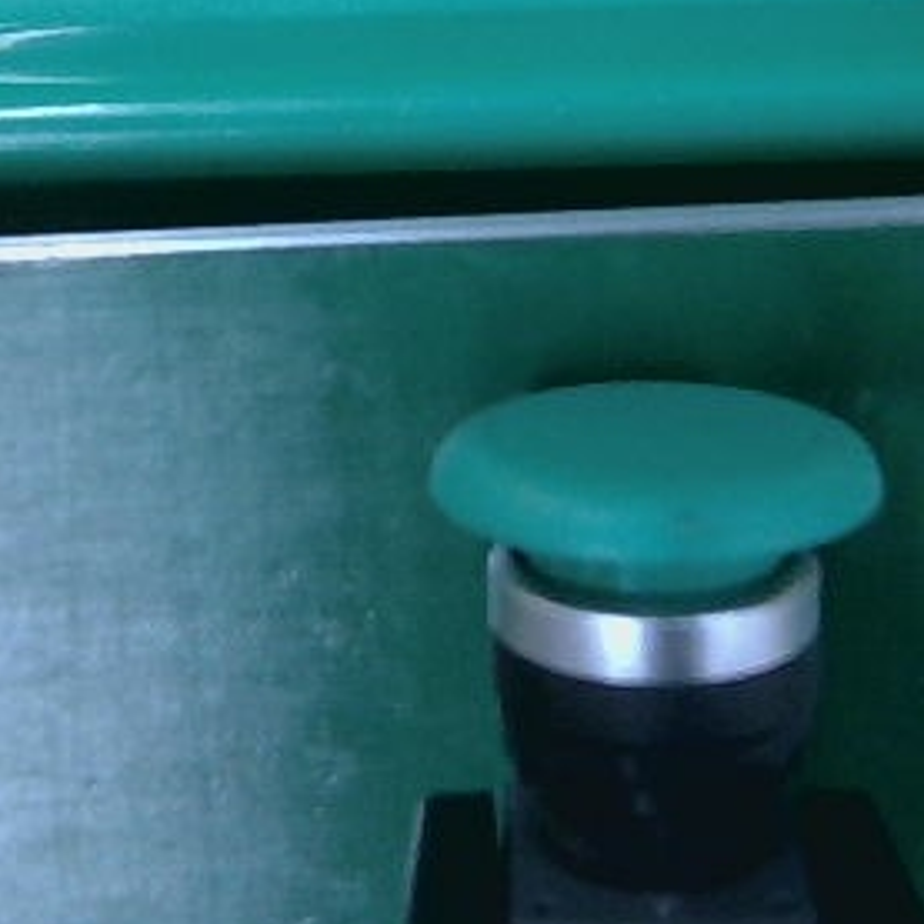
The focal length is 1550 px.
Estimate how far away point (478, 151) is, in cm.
19.8
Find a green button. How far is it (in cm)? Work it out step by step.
Position in the image: (638, 488)
Edge pixels: (435, 493), (878, 493)
Size in pixels = 878 - 435 = 443 px
Physical size ~ 4.0 cm
Depth = focal length * physical size / size in pixels = 1550 * 4.0 / 443 = 14.0 cm
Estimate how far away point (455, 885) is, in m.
0.136
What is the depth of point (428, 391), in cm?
15.8
